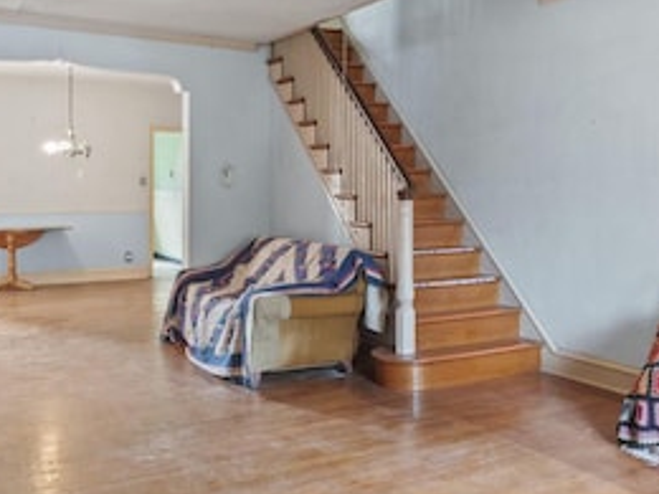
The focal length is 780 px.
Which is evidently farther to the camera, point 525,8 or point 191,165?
point 191,165

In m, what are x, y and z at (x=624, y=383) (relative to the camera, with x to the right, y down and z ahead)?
(1.82, 0.83, 4.70)

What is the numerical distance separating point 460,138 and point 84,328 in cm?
373

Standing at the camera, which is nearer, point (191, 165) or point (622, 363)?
point (622, 363)

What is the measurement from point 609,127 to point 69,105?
751cm

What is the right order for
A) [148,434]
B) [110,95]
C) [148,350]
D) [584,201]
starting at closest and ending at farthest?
[148,434] → [584,201] → [148,350] → [110,95]

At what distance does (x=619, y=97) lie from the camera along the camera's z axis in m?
4.65

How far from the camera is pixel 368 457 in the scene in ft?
12.2

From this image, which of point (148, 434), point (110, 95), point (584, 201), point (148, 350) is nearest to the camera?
point (148, 434)

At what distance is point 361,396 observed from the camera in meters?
4.81

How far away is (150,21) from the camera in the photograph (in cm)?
627

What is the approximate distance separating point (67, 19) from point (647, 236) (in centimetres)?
466

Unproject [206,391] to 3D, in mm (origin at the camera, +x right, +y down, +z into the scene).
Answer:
(-753, 890, 4919)

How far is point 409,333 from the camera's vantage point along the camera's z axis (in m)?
5.09

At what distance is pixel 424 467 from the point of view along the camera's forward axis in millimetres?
3573

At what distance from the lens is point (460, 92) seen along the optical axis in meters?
6.00

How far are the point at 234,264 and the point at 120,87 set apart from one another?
5164 millimetres

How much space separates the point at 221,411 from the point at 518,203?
8.25 ft

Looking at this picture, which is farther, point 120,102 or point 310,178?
point 120,102

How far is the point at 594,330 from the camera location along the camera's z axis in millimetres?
4937

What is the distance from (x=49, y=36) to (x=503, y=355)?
4.37 m

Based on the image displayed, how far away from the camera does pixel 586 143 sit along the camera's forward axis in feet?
16.0

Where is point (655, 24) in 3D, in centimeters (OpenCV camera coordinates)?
(192, -131, 440)
